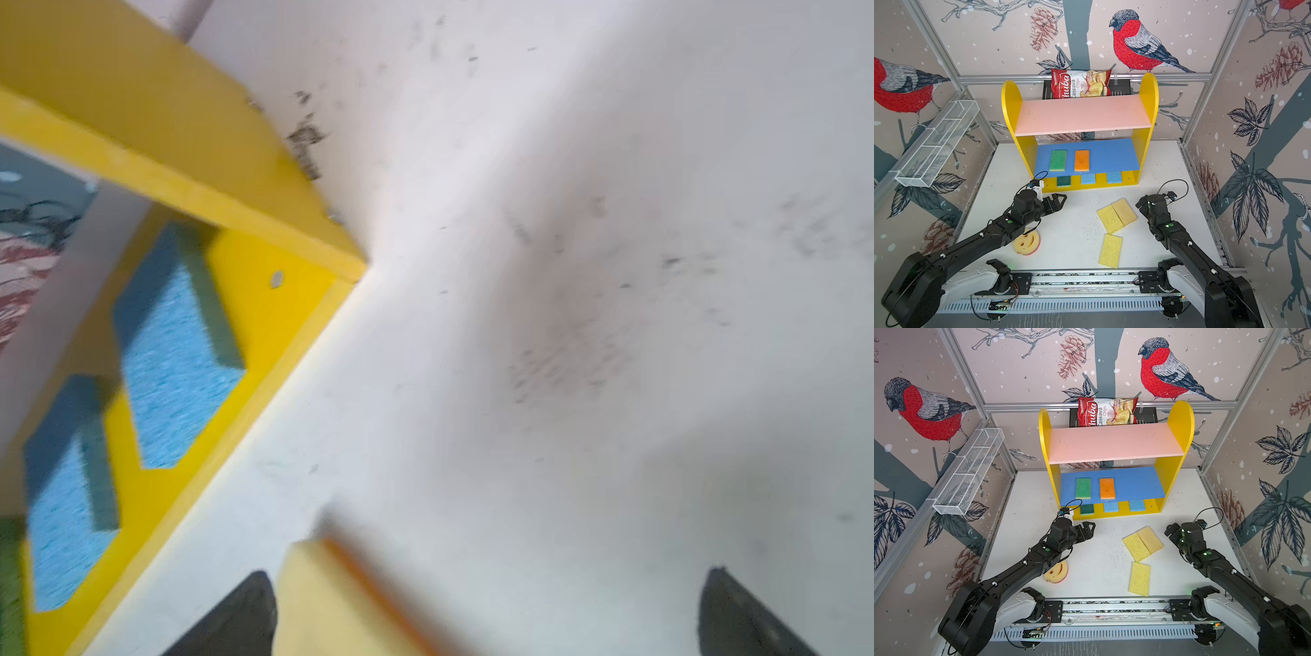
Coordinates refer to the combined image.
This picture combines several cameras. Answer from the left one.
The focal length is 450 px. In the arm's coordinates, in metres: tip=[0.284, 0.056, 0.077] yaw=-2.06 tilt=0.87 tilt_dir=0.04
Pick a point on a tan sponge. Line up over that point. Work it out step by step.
Tan sponge: pixel (361, 650)
Going straight down, the gripper lands at: (585, 545)
Error right in the picture ≈ -0.080 m
Error up in the picture ≈ -0.037 m
Picture right, in the arm's axes = (cos(yaw), sin(yaw)) = (cos(-2.06), sin(-2.06)) = (-0.470, -0.883)
Picture up, in the arm's axes = (-sin(yaw), cos(yaw)) = (0.883, -0.470)
Move = error right × picture right + error up × picture up = -0.080 × (-0.470, -0.883) + (-0.037) × (0.883, -0.470) = (0.005, 0.088) m
Target = tip + move = (0.284, 0.056) + (0.005, 0.088) = (0.289, 0.144) m
Length of the move = √(0.005² + 0.088²) = 0.088 m
Lined up already (within 0.02 m)? 0.088 ≥ 0.02, so no
